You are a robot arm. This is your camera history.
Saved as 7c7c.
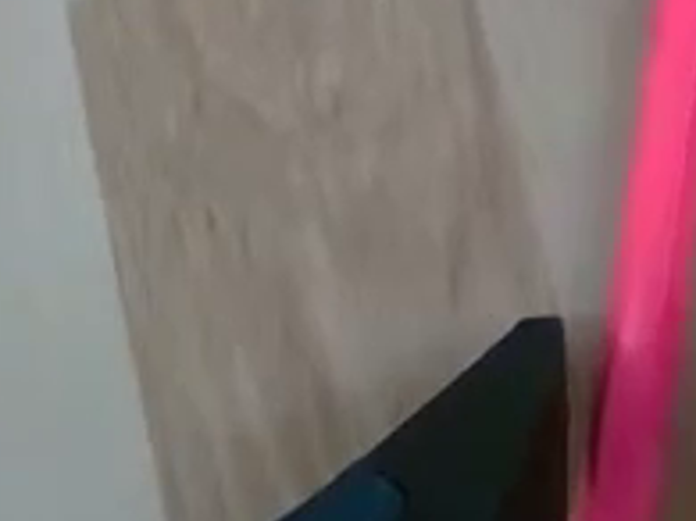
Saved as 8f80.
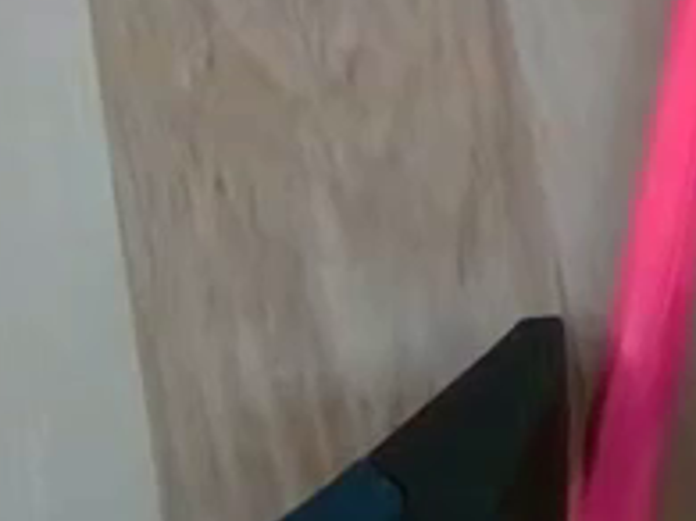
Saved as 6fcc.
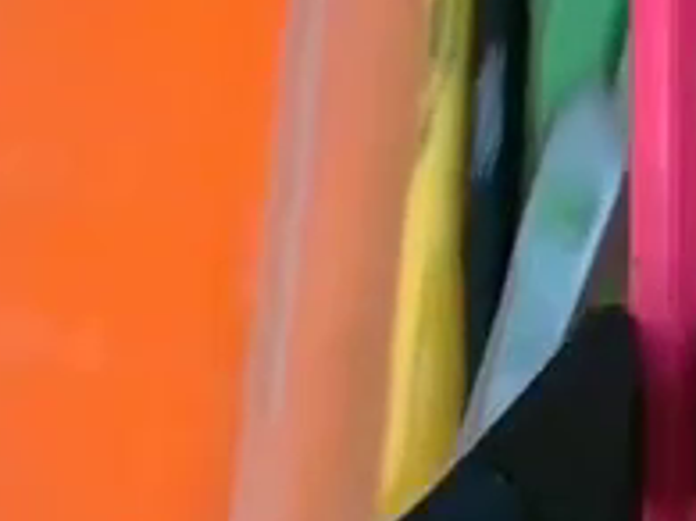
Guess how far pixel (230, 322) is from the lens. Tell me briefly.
Its depth is about 255 mm.
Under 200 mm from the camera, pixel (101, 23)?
No.
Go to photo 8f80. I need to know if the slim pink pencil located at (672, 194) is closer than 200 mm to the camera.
Yes.
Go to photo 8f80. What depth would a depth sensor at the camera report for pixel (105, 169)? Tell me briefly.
Around 94 mm.
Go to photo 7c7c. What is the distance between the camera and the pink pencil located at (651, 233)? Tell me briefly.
Around 82 mm.
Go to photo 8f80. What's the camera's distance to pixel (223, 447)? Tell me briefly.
The depth is 93 mm.
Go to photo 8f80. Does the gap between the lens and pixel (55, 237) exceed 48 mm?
Yes.
